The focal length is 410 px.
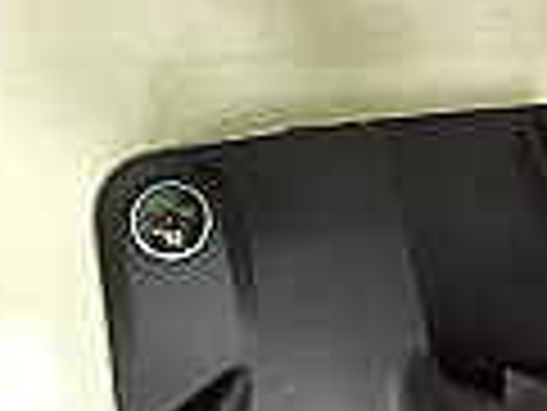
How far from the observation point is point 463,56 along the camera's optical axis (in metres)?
0.651

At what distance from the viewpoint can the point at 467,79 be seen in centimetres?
65.1

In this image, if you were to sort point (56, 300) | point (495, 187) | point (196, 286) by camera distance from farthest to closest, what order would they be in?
1. point (56, 300)
2. point (495, 187)
3. point (196, 286)

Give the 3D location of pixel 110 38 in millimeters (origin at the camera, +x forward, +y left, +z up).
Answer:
(571, 215, 223)

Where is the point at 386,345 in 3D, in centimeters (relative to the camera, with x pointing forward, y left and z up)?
(29.7, -8.4, -10.4)

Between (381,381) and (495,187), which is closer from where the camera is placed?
(381,381)

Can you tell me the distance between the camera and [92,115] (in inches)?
22.21

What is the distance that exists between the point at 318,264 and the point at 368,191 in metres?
0.068

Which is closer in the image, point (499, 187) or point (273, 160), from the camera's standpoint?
point (273, 160)

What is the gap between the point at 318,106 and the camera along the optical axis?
24.00 inches

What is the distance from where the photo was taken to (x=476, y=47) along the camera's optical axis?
2.153 feet

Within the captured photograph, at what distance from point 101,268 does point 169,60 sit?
38.3cm

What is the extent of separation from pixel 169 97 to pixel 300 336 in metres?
0.407

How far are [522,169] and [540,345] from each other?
166 millimetres

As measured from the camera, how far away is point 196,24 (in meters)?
0.587

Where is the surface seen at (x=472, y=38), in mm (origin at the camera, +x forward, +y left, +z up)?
(656, -331, 279)

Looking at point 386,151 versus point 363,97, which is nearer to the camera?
point 386,151

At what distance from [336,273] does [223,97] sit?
14.59 inches

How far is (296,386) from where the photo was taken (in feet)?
0.943

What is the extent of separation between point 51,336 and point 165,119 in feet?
1.034

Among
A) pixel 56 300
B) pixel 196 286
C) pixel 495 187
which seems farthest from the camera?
pixel 56 300

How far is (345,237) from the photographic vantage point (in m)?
0.306

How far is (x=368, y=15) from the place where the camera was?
628 mm
